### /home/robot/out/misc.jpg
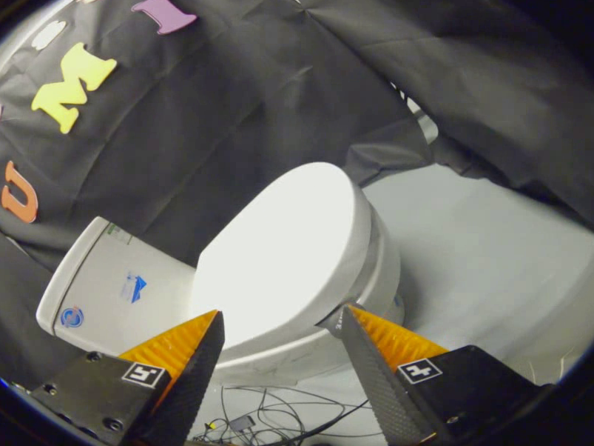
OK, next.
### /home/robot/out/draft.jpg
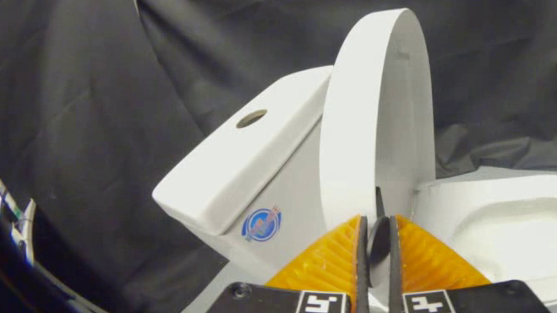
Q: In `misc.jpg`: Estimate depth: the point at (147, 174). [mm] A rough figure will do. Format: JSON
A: {"result_mm": 873}
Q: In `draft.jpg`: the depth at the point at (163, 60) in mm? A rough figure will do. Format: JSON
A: {"result_mm": 1190}
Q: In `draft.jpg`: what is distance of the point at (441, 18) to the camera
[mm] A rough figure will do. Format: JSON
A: {"result_mm": 633}
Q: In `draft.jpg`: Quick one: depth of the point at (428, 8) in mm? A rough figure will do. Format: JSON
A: {"result_mm": 625}
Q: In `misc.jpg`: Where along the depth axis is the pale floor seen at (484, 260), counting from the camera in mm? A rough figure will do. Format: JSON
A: {"result_mm": 497}
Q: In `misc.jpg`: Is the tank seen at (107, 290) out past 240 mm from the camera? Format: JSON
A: {"result": true}
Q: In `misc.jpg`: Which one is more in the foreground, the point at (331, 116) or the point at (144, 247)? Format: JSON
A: {"result": "point at (144, 247)"}
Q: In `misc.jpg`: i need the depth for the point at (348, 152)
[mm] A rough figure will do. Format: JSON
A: {"result_mm": 1030}
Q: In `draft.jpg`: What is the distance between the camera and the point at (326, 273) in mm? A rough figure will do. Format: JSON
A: {"result_mm": 99}
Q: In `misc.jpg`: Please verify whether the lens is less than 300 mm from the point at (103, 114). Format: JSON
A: {"result": false}
